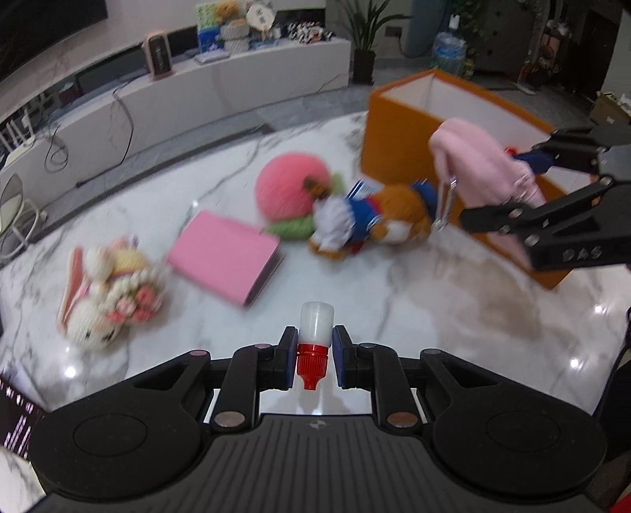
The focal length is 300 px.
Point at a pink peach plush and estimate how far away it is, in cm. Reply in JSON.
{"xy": [281, 196], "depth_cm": 27.3}
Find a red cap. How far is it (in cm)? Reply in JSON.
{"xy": [312, 357], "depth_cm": 13.9}
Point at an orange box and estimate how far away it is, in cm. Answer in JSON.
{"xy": [406, 111], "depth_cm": 27.1}
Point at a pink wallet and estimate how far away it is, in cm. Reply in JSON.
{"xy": [228, 257], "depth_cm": 26.6}
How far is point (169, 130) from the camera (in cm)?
115.1
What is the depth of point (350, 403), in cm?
21.4
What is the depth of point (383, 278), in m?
0.28
